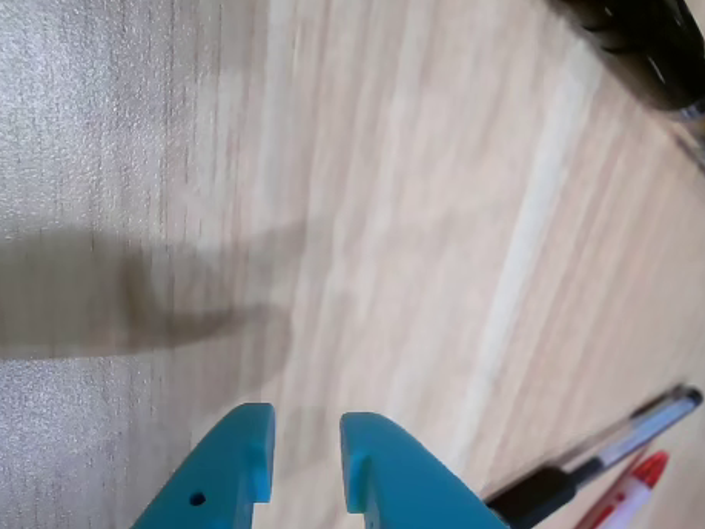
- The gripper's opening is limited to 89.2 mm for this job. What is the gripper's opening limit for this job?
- 89.2 mm
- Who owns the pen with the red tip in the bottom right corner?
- Can't tell from the photo.
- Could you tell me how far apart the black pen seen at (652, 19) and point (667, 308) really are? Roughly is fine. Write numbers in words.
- Eighteen centimetres
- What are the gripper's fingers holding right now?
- The gripper isn't holding anything.
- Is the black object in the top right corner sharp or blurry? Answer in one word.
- Blurry
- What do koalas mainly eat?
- Koalas mainly eat eucalyptus leaves.
